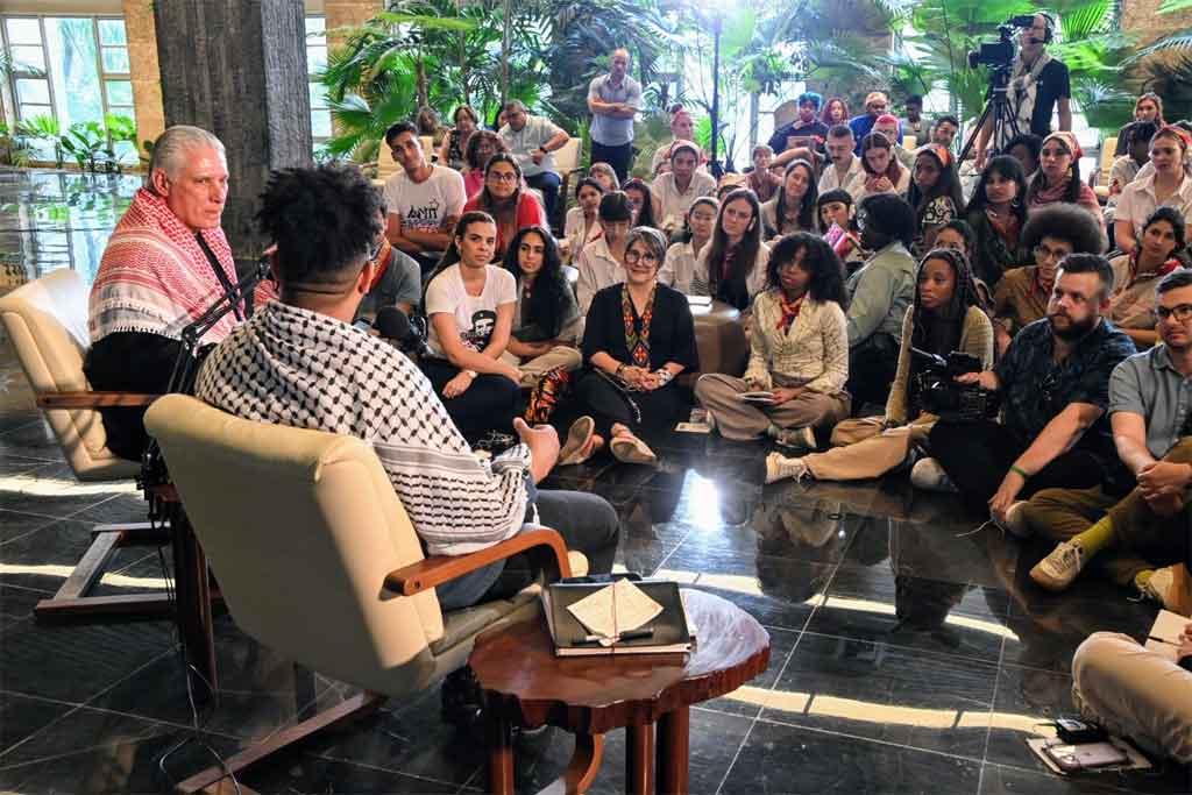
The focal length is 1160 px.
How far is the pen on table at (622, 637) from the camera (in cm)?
195.3
